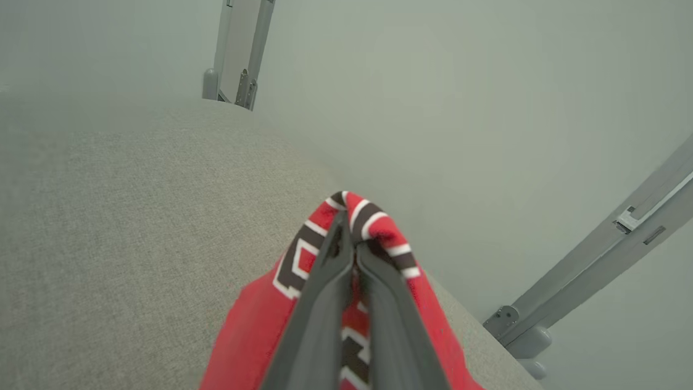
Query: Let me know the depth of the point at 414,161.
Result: 66.9cm.
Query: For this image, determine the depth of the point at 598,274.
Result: 48.6cm.
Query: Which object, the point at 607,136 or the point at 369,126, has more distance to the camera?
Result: The point at 369,126.
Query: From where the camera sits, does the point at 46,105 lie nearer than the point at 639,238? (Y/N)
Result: Y.
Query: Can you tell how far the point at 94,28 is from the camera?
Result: 65.4cm.
